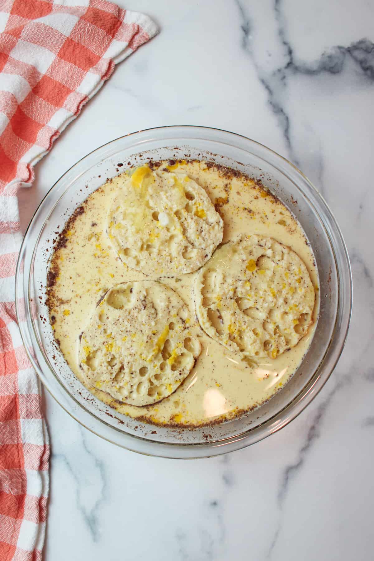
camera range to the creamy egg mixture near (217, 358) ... 46.4 cm
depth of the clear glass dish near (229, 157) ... 49.7 cm
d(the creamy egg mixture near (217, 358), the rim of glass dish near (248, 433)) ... 6.5 cm
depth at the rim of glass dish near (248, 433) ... 48.2 cm
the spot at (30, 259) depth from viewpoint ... 49.4 cm
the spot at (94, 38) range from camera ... 50.9 cm
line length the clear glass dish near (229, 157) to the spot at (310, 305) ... 12.9 cm
